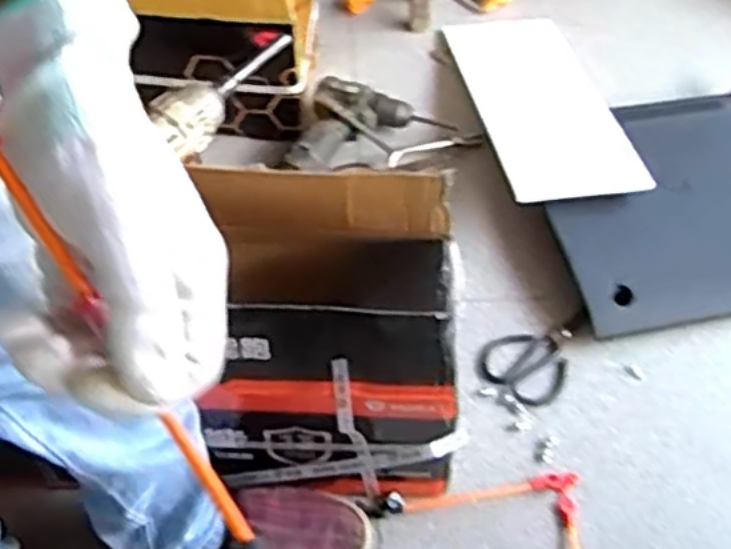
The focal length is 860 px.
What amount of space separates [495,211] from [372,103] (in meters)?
0.246

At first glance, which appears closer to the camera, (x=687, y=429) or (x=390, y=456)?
(x=390, y=456)

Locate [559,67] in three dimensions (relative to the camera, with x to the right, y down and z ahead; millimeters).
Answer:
(291, -310, 1267)

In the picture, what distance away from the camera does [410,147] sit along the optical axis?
121.0 centimetres

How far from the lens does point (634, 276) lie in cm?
101.4

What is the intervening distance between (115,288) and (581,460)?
0.749 metres

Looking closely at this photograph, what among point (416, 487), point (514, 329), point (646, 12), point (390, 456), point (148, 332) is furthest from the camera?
point (646, 12)

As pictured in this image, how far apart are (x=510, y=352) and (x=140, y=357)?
0.774 metres

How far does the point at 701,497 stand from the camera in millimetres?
902

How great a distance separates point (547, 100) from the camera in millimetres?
1208

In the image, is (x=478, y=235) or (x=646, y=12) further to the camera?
(x=646, y=12)

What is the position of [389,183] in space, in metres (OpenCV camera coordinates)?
(0.023, -0.084, 0.795)

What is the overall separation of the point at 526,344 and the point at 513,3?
0.725 meters

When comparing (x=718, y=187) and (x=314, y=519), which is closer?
(x=314, y=519)

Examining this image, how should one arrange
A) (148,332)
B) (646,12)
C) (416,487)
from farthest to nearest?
(646,12) > (416,487) > (148,332)

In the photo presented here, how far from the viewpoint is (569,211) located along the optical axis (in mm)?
1080

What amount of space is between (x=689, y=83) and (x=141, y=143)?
124.8 centimetres

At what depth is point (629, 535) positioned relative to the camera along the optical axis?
2.870ft

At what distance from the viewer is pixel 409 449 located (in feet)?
2.513

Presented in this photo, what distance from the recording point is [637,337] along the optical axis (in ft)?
3.298

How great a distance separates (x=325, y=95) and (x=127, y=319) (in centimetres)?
98.7

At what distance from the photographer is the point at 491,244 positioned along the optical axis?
3.564 feet

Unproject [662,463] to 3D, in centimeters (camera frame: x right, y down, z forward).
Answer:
(32.5, 20.6, 92.6)
